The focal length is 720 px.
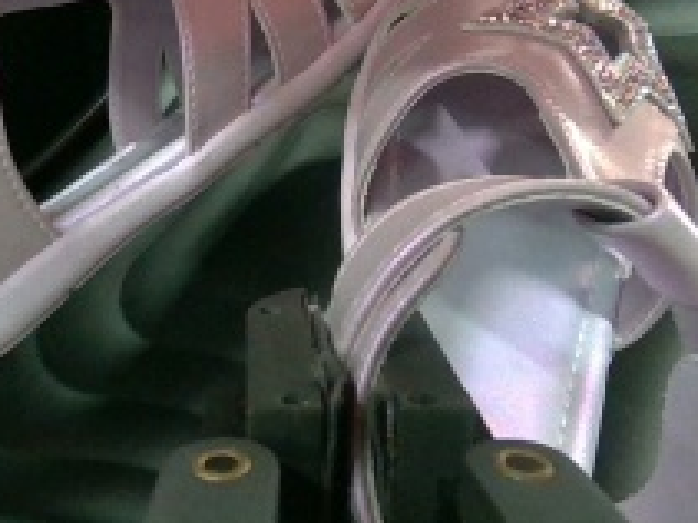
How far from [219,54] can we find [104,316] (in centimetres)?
9.7

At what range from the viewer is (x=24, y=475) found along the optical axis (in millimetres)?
181

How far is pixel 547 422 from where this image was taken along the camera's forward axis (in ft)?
0.382

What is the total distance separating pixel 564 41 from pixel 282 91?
7.3cm

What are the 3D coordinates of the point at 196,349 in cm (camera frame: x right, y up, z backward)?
(-4.5, -2.6, -20.6)

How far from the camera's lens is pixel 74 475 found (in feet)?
0.591

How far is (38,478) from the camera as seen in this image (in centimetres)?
17.9

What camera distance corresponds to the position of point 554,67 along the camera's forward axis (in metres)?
0.103

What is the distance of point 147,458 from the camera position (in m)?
0.182

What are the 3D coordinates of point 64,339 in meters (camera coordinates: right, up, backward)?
(-0.087, -0.024, -0.211)

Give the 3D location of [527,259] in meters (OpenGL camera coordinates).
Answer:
(0.030, 0.000, -0.126)

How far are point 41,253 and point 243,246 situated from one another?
0.090 meters

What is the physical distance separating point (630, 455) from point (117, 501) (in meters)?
0.124

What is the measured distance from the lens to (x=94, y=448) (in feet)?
0.611

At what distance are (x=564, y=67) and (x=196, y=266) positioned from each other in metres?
0.147

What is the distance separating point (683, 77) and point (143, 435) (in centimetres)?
19.1

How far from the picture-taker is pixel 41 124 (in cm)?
25.7

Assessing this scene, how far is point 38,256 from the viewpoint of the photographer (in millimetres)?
143
